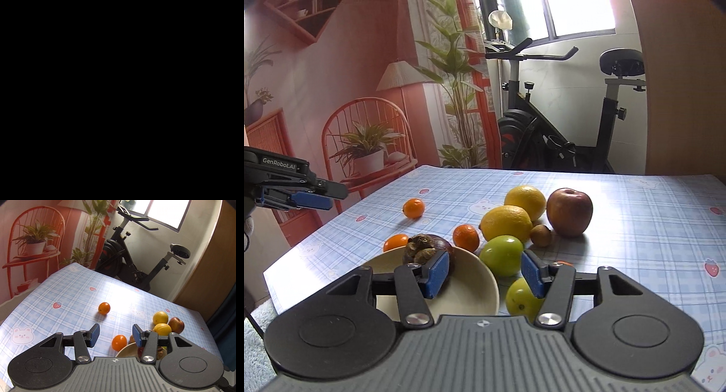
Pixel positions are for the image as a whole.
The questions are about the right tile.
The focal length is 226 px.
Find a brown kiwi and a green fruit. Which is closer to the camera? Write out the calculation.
Brown kiwi: pixel (541, 235), depth ≈ 26.8 cm
Green fruit: pixel (501, 255), depth ≈ 23.0 cm
Compare the depths: 23.0 < 26.8
Closer to the camera: green fruit
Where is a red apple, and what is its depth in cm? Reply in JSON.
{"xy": [569, 210], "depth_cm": 26.0}
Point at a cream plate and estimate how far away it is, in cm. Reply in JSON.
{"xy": [472, 290], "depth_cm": 22.5}
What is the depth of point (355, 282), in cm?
7.7
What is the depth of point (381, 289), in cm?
8.3
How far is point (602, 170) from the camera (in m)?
0.92
